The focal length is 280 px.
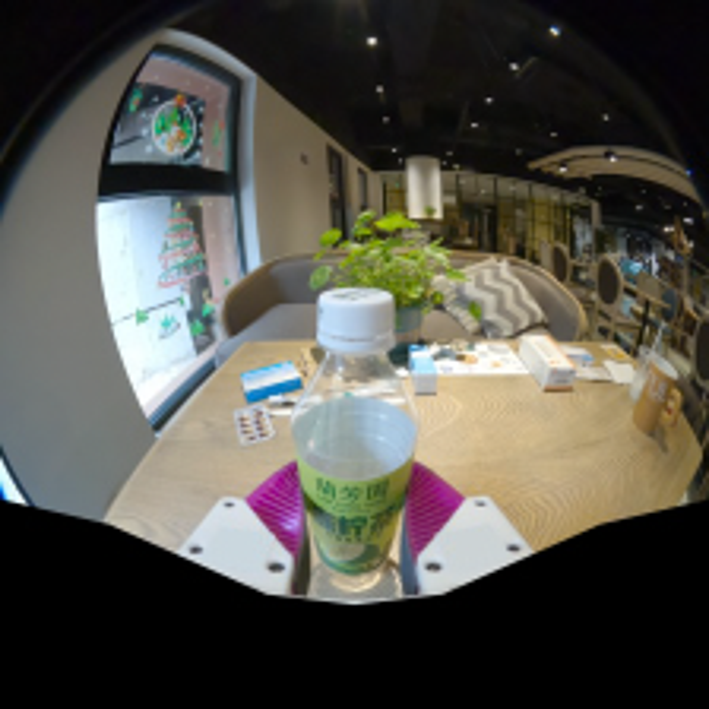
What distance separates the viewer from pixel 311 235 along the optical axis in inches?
105.72

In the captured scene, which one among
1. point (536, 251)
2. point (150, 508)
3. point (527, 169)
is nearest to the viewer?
point (150, 508)

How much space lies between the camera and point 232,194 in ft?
4.709

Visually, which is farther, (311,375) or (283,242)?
(283,242)

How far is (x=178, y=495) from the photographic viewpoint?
0.872ft

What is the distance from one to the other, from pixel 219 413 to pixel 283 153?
7.510 feet

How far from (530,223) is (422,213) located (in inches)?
108.68

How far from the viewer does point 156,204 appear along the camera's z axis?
842mm

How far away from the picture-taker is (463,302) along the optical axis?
4.221ft

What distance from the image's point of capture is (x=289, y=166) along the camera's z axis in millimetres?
1977

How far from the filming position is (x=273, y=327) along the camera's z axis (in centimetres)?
128.6

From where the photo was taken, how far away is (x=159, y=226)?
0.903 metres

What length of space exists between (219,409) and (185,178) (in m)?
1.266

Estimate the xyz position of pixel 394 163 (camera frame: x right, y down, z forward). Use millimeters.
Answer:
(811, -4078, 4870)

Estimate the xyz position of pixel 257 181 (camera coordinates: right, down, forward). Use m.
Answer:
(-0.670, -1.166, 1.533)

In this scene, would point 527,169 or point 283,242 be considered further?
point 527,169

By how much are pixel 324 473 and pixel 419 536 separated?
0.135ft

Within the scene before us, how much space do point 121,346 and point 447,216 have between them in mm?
6228

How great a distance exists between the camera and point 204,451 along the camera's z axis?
1.138 feet

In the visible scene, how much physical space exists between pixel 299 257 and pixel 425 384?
4.447ft

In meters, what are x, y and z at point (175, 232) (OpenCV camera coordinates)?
(-0.873, -0.582, 1.026)

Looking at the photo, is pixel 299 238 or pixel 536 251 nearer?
pixel 299 238

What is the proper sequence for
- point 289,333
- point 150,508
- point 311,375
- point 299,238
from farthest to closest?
point 299,238 > point 289,333 > point 311,375 > point 150,508
